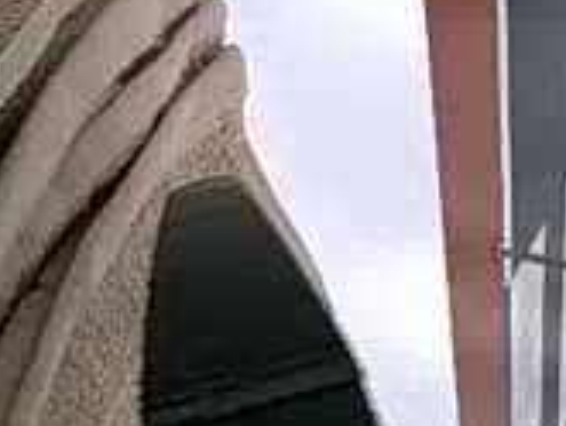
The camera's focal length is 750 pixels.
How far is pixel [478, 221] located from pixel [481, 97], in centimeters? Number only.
49.2
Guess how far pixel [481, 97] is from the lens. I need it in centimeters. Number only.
280.5
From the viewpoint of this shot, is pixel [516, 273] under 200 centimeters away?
No.
